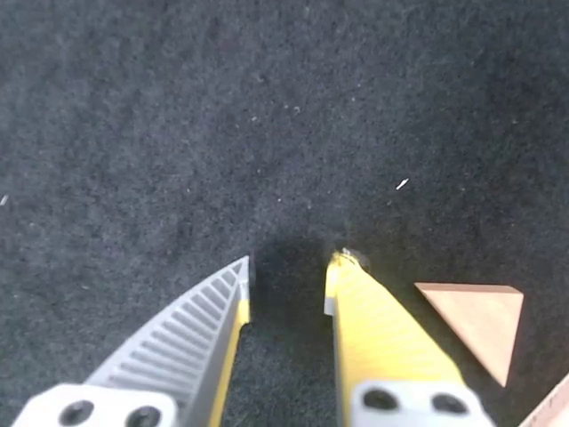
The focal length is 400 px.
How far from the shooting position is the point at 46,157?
0.391 feet

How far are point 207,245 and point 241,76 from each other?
2.04 inches

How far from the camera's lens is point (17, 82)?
0.115 meters

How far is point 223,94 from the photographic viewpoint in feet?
0.388

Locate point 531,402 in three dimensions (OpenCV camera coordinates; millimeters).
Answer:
(92, 70, 145)

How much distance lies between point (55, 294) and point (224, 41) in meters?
0.093

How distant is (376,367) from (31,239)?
10.6cm

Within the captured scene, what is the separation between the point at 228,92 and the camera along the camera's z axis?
0.118 m

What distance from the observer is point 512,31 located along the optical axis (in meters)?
0.119

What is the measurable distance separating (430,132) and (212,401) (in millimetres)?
96

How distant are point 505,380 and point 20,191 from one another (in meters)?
0.169

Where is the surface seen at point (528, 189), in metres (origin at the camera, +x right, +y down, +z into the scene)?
(0.081, -0.006, 0.129)

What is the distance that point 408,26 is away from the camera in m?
0.117

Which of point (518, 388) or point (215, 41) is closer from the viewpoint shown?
point (215, 41)

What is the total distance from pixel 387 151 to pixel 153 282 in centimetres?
8.4

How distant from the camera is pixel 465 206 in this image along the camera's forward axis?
129 mm

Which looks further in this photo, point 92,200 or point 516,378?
point 516,378

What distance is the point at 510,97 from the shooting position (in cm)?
12.3

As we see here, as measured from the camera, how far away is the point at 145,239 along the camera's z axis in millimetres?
126

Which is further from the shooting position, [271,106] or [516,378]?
[516,378]

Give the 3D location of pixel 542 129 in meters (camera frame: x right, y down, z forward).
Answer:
(0.083, -0.024, 0.125)
